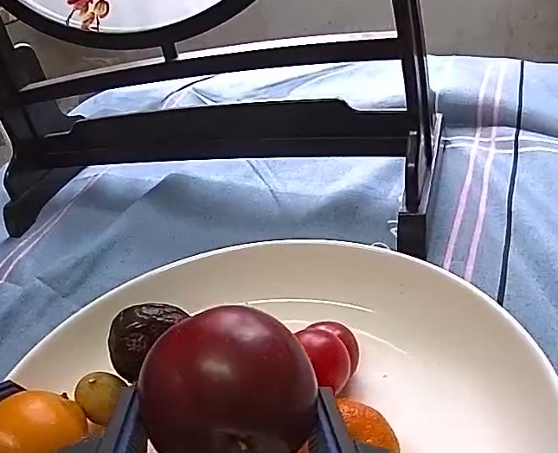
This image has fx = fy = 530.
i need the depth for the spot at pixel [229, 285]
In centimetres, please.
Roughly 27.6cm.
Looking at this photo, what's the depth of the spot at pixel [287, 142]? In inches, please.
Roughly 14.5in.
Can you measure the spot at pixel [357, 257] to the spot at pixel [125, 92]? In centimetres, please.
Roughly 46.2cm.
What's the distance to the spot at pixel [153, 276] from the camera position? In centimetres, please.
Roughly 27.8cm.
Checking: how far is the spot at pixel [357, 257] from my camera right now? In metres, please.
Roughly 0.259m.
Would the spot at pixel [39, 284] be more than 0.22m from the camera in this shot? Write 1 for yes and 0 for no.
1
